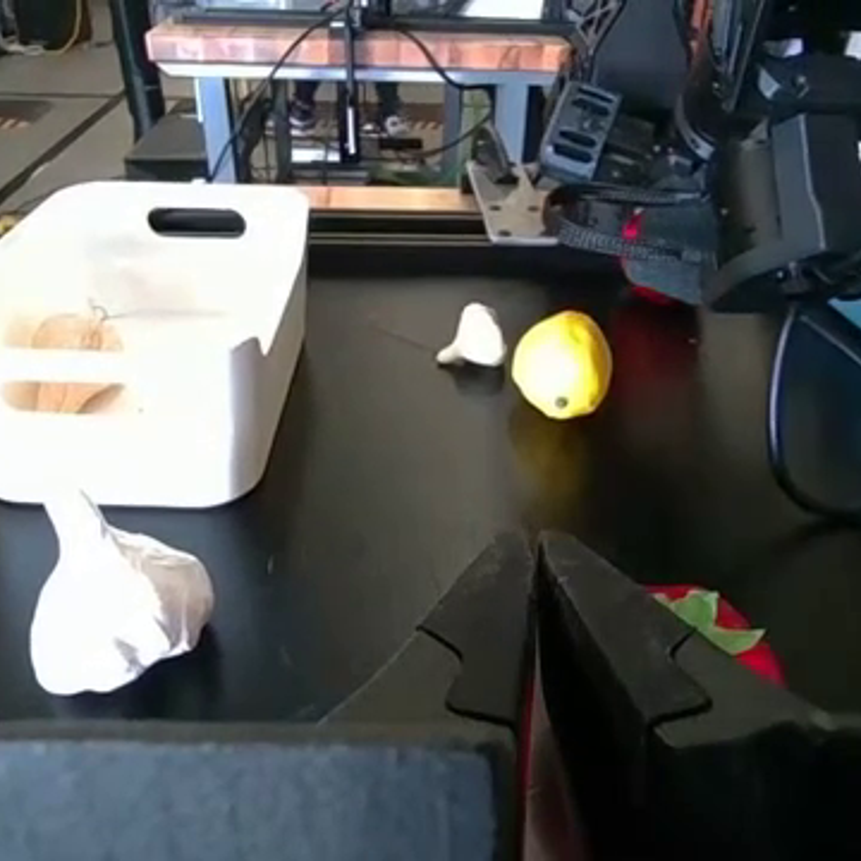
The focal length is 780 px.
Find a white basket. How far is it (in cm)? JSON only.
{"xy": [202, 295], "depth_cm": 47.0}
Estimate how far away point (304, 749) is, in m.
0.036
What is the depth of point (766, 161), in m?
0.297
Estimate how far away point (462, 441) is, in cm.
39.3
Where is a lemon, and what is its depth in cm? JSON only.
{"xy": [563, 359], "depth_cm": 39.1}
